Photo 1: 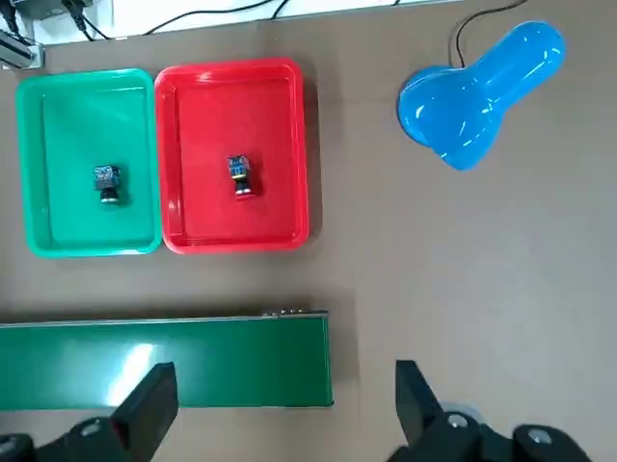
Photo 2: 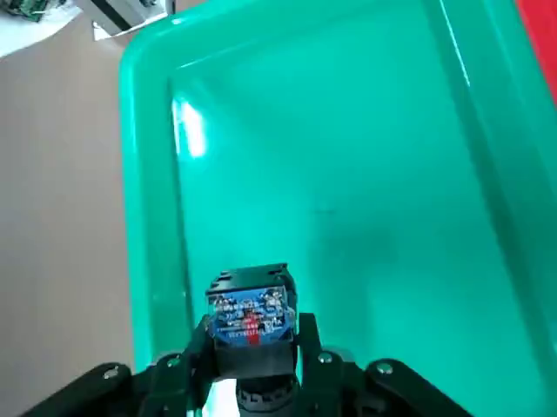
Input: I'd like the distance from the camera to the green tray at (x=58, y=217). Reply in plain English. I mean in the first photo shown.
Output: Approximately 71.1 cm.
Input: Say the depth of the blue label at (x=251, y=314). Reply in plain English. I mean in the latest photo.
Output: Approximately 12.9 cm.
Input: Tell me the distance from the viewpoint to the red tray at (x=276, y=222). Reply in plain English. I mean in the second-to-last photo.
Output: It's roughly 67.7 cm from the lens.
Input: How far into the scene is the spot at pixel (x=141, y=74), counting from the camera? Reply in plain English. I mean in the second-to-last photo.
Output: It's 65.5 cm away.
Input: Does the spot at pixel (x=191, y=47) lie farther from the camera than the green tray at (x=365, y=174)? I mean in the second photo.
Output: yes
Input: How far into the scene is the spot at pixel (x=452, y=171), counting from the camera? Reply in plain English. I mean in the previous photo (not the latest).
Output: That's 65.2 cm.
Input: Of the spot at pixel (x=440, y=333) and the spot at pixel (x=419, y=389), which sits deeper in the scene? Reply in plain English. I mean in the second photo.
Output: The spot at pixel (x=440, y=333) sits farther back.
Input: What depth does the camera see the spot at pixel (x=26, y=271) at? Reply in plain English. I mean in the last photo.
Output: Somewhere near 28.7 cm.
